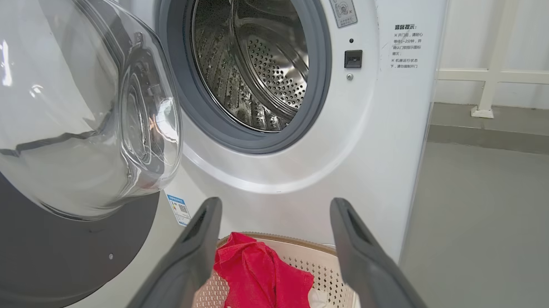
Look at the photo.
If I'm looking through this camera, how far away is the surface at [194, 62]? The camera is 25.0 inches from the surface at [194, 62].
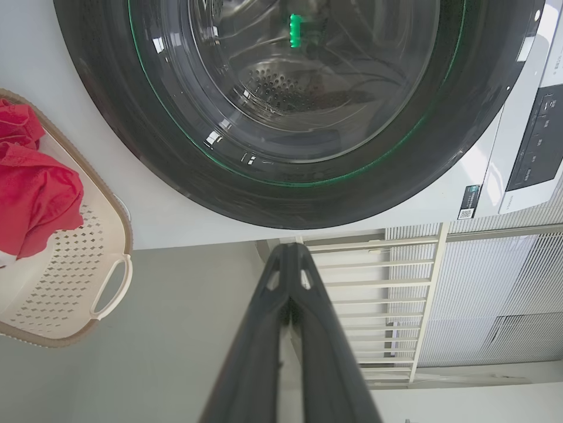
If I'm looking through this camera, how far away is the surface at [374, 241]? The camera is 75.1 inches from the surface at [374, 241].
